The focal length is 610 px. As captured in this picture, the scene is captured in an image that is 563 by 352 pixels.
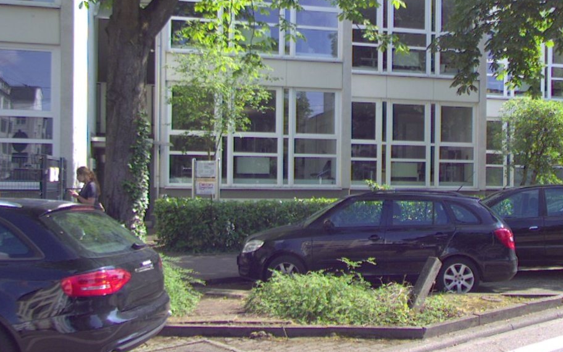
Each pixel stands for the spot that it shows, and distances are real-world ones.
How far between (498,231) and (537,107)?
15.1m

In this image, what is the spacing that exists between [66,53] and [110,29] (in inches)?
250

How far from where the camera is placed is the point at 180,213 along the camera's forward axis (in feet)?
42.3

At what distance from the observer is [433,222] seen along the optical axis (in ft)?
28.2

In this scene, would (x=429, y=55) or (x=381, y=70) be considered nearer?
(x=381, y=70)

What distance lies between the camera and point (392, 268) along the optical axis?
8.59 meters

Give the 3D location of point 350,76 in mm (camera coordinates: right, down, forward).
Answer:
(2102, -2864, 18407)

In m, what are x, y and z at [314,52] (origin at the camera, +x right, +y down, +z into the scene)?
(1.01, -3.60, 18.58)

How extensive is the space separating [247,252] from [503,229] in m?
3.66

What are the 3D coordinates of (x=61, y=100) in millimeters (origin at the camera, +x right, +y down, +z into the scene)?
(-4639, -1534, 13144)

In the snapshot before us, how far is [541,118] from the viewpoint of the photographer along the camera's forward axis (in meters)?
23.1

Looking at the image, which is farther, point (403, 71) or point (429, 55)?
point (429, 55)

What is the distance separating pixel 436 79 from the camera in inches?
816

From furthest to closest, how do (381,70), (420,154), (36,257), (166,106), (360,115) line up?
(360,115) → (420,154) → (381,70) → (166,106) → (36,257)

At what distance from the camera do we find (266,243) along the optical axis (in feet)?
29.5

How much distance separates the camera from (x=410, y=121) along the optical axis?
25.2m

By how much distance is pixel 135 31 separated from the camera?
7380mm

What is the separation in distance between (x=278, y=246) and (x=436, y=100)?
13.5 meters

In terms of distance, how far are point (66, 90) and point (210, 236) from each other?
4264 mm

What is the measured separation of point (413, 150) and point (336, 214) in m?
15.5

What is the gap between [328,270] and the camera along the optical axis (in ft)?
28.6

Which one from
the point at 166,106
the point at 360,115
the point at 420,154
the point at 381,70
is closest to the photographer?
the point at 166,106

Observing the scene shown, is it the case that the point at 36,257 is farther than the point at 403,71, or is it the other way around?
the point at 403,71
